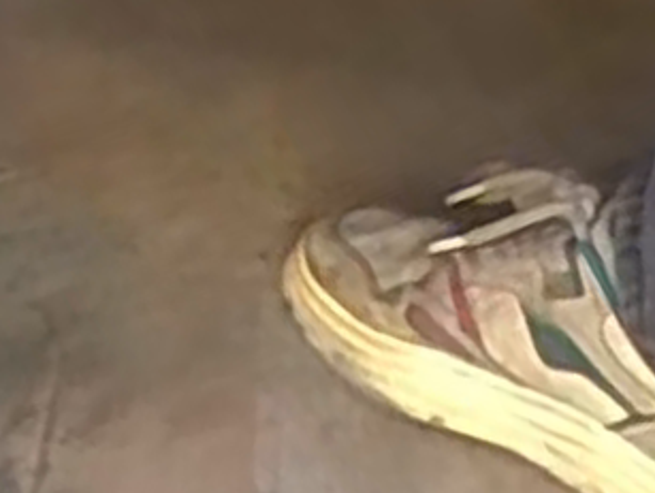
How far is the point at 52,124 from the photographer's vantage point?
1000 mm

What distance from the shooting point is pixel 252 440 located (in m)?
0.77

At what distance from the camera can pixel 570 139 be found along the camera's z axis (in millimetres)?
1135

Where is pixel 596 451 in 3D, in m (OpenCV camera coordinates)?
(0.126, 0.096, 0.735)

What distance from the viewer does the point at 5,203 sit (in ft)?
3.02

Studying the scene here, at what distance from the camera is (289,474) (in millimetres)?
755

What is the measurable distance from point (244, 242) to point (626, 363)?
11.18 inches

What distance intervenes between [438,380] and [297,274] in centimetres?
9.6

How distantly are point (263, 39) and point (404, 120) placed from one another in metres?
0.12

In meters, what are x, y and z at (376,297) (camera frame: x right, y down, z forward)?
(0.024, 0.026, 0.781)

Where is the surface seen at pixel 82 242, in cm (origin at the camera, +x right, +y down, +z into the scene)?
(-14.2, -0.3, 89.4)

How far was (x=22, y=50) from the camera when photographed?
3.554 ft

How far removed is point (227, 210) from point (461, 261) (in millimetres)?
232

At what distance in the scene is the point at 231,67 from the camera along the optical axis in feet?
3.62

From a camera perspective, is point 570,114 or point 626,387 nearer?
point 626,387

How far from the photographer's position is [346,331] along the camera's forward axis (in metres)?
0.80

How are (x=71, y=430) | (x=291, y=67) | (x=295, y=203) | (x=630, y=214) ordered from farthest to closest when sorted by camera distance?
1. (x=291, y=67)
2. (x=295, y=203)
3. (x=71, y=430)
4. (x=630, y=214)

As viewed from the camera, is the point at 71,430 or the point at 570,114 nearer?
the point at 71,430

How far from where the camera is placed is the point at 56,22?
1.13 m

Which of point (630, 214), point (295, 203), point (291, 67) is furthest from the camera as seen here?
point (291, 67)

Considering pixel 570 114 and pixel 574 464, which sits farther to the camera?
pixel 570 114

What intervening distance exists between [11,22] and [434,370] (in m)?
0.51

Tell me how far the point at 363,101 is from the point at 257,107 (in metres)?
0.08
